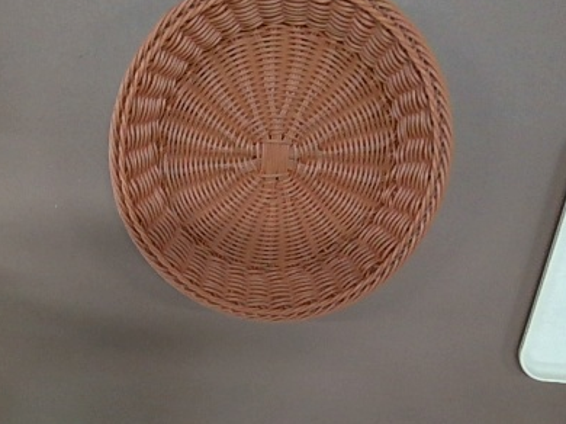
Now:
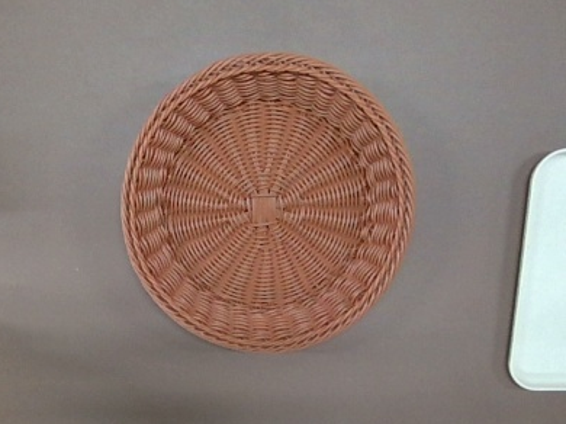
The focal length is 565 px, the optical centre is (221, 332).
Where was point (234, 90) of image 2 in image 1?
[254, 9]
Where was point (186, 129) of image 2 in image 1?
[192, 53]
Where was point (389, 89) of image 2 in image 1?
[438, 25]
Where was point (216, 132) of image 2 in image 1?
[228, 60]
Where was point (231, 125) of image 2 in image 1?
[246, 52]
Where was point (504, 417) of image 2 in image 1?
[504, 404]
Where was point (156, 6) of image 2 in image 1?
out of view
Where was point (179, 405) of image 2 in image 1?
[161, 364]
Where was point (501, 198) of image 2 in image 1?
[544, 168]
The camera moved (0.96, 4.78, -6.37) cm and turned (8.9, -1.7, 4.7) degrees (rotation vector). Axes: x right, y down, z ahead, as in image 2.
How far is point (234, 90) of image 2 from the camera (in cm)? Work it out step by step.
In image 1: (254, 9)
Lens distortion: small
Without the rotation = (254, 9) rotated by (-8.9, 1.7, -4.7) degrees = (247, 114)
Parallax in y = 114 - 90 = 24 px
Pixels from centre = 114 - 332 = -218 px
Depth = (focal length * move down - pixels from centre * move ahead) / parallax = (565 * 4.78 - (-218) * (-6.37)) / 24 = (2700.7 - 1388.66) / 24 = 1312.04 / 24 = 54.7 cm
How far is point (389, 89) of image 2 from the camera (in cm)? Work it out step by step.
In image 1: (438, 25)
Lens distortion: small
Without the rotation = (438, 25) rotated by (-8.9, 1.7, -4.7) degrees = (420, 112)
Parallax in x = 420 - 389 = 31 px
Pixels from centre = 420 - 221 = 199 px
Depth = (focal length * move right - pixels from centre * move ahead) / parallax = (565 * 0.96 - 199 * (-6.37)) / 31 = (542.4 - (-1267.63)) / 31 = 1810.03 / 31 = 58.4 cm
